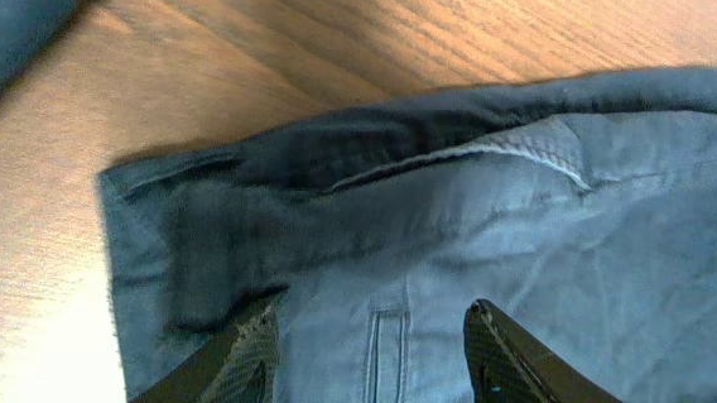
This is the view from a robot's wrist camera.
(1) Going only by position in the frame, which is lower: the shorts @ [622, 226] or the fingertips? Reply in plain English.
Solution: The fingertips are lower in the frame.
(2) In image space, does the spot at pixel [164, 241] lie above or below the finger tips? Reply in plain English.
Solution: The spot at pixel [164, 241] appears above the finger tips in the photo.
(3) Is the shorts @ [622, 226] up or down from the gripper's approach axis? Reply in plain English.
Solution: To aim directly at the shorts @ [622, 226], the end effector must shift, in its own frame, down.
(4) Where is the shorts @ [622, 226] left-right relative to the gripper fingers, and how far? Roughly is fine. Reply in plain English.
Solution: The side-to-side move that centers the gripper on the shorts @ [622, 226] is 163 mm right.
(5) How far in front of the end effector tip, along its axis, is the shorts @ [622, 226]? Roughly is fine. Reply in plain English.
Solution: The approach-axis offset between the TCP and the shorts @ [622, 226] is 153 mm.
